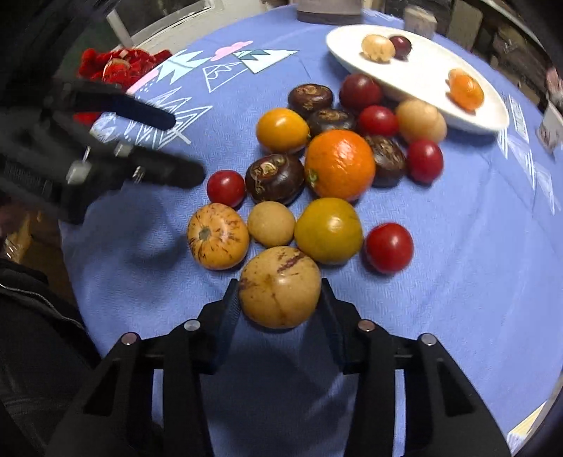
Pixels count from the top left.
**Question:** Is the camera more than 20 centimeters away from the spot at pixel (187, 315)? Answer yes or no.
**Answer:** no

